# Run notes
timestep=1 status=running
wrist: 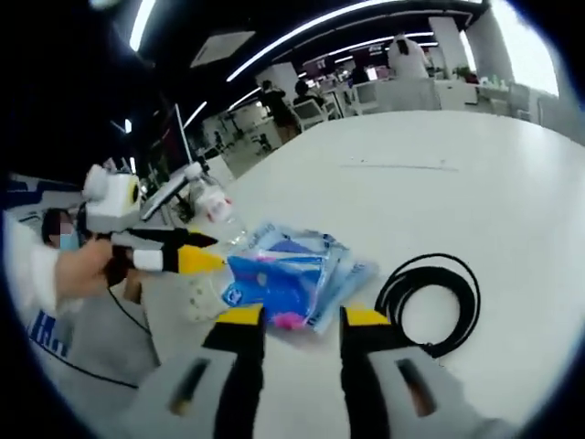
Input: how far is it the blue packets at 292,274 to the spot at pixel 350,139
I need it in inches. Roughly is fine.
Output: 22in
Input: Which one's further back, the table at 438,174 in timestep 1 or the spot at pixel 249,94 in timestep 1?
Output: the spot at pixel 249,94 in timestep 1
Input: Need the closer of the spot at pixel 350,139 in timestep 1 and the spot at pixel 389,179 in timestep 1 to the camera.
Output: the spot at pixel 389,179 in timestep 1
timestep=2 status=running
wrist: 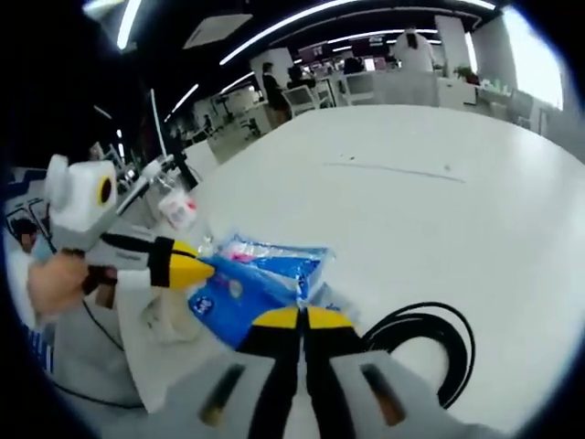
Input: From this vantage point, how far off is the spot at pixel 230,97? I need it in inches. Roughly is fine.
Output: 180in
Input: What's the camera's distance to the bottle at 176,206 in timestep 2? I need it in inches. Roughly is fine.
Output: 10in
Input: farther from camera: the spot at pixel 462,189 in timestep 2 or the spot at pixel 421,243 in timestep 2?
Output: the spot at pixel 462,189 in timestep 2
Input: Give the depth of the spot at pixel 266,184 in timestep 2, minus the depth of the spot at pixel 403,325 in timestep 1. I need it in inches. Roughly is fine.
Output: 11in
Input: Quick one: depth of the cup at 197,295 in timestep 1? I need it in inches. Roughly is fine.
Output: 8in
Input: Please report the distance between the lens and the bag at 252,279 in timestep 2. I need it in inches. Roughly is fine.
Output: 6in
